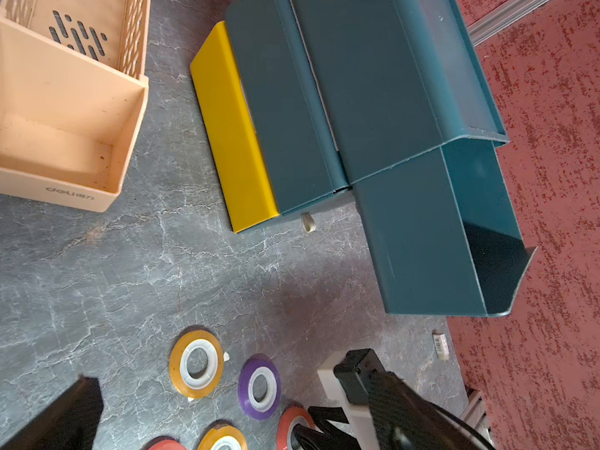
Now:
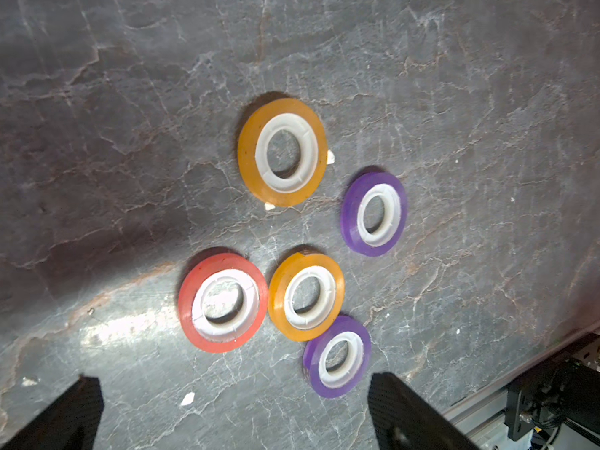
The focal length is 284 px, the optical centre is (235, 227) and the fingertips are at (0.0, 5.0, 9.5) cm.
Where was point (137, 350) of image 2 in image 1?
out of view
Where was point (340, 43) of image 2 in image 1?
[223, 291]
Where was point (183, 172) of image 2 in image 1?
[135, 388]
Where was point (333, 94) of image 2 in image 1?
[223, 319]
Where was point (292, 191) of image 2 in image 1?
[204, 386]
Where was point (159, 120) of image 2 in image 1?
[122, 360]
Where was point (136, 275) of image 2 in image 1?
out of view
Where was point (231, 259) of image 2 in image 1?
[167, 444]
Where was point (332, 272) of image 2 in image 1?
[237, 438]
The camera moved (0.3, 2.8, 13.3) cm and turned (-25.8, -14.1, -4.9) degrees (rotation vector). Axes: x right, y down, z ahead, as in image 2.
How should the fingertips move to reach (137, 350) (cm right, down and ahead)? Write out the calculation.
Match in image 1: out of view, so can't triangulate
Depth by eye ~ 14.9 cm
Right of the camera ~ -5.2 cm
Down from the camera ~ 6.0 cm
From the fingertips = (right, down, depth) - fingertips = (-5.2, 6.0, 14.9) - (0.0, 5.0, 9.5) = (-5.2, 1.0, 5.4) cm
Between the fingers? no
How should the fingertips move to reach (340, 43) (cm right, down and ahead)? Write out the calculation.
Match in image 1: (223, 291)
Lens distortion: small, but non-square pixels can throw off triangulation
Depth by eye ~ 16.6 cm
Right of the camera ~ 6.1 cm
Down from the camera ~ -10.1 cm
From the fingertips = (right, down, depth) - fingertips = (6.1, -10.1, 16.6) - (0.0, 5.0, 9.5) = (6.1, -15.1, 7.1) cm
Between the fingers? no
